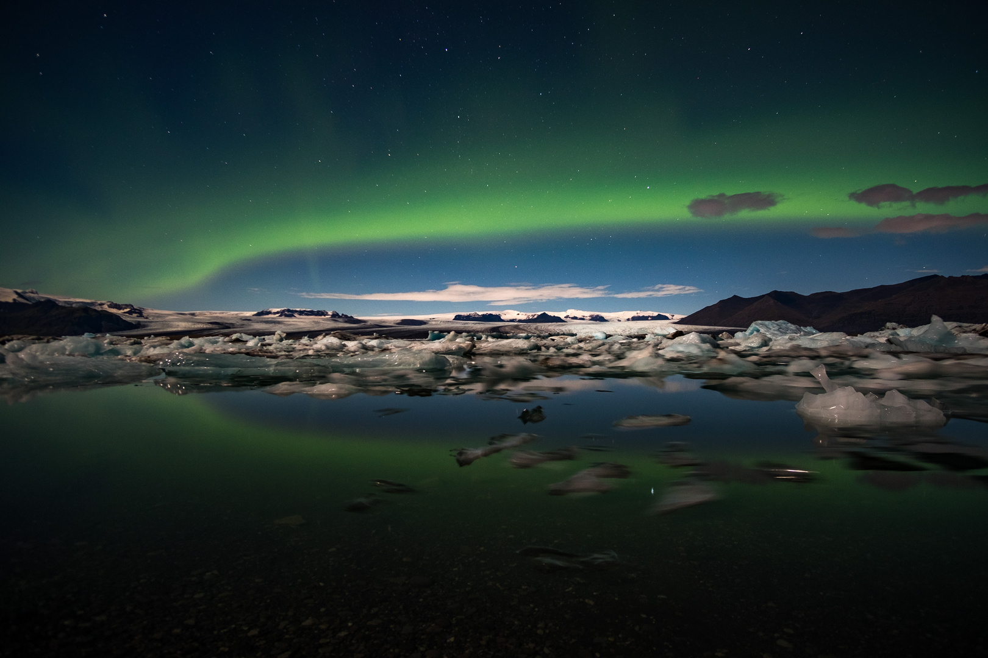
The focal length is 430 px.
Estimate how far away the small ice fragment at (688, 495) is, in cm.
246.7
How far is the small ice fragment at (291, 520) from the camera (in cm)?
213.5
